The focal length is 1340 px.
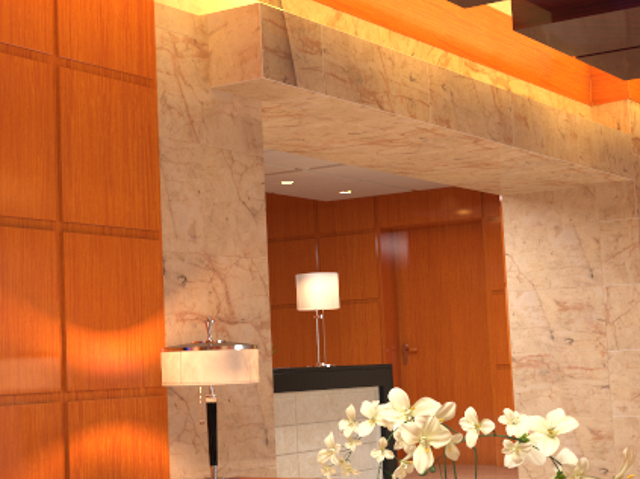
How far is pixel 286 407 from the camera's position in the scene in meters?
10.8

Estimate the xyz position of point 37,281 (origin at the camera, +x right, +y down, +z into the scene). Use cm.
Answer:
(-130, 20, 608)

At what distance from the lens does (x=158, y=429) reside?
22.2 ft

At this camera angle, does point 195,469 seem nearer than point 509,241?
Yes

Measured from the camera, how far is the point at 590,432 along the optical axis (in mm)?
12636

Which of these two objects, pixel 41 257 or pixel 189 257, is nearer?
pixel 41 257

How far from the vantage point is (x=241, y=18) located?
740 centimetres

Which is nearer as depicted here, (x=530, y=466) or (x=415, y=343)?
(x=530, y=466)

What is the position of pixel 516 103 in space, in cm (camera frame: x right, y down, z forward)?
(148, -104, 1033)

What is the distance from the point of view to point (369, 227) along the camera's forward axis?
1547cm

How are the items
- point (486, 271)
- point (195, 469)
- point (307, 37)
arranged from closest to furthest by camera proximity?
point (195, 469)
point (307, 37)
point (486, 271)

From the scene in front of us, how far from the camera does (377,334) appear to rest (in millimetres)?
15340

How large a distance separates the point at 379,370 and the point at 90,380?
19.4ft

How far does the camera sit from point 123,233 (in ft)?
21.9

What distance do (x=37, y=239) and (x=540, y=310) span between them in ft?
25.2

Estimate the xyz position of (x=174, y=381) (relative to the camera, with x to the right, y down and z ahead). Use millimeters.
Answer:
(-656, 642, 6025)

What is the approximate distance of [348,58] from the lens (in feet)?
26.7

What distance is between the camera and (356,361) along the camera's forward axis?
15.5 metres

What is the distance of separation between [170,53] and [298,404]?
14.7 feet

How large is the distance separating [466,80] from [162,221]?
3.34 meters

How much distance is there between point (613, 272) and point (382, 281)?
3.40m

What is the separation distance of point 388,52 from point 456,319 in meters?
7.05

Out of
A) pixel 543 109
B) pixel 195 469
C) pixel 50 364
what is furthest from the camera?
pixel 543 109
